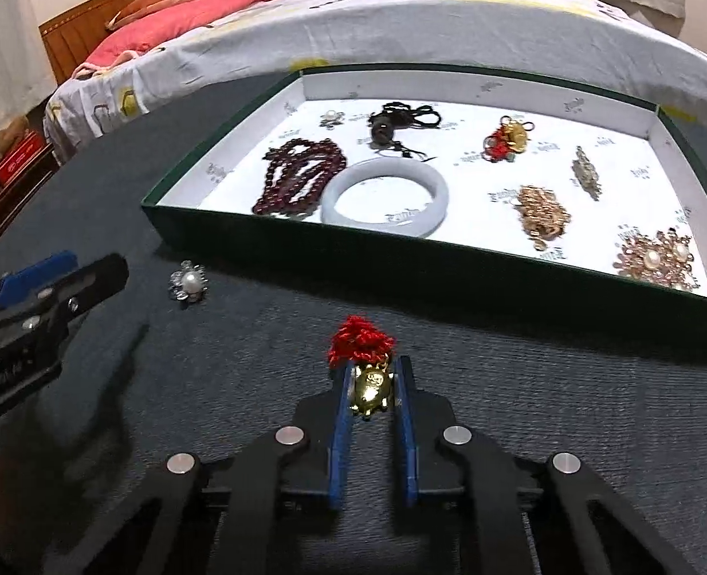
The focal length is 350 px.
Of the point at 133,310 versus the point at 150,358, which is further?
the point at 133,310

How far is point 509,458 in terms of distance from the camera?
2.64 inches

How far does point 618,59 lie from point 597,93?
23.3cm

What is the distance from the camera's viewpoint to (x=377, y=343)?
134mm

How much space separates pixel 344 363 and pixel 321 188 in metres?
0.120

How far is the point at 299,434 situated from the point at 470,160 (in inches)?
7.57

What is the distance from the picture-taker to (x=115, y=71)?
0.675 m

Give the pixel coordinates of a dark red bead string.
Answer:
(298,172)

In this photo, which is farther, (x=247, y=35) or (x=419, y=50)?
(x=247, y=35)

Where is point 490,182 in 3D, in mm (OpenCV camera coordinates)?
(80, -62, 190)

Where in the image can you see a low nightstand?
[10, 200]

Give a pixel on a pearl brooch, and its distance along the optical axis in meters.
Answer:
(189, 281), 0.165 meters

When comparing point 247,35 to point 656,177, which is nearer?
point 656,177

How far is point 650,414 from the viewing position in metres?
0.095

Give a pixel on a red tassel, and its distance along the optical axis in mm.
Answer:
(361, 341), 134 mm

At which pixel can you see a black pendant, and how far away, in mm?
(384, 132), 223 mm

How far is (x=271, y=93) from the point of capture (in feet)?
0.878

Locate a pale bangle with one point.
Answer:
[341, 195]

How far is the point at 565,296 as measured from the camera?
0.114 m

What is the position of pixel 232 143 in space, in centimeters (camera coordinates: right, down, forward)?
(-9.3, -10.8, 24.2)

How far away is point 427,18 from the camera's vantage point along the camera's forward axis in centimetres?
38.3

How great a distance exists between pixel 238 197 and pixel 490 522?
8.83 inches

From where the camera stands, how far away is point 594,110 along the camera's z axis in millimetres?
212
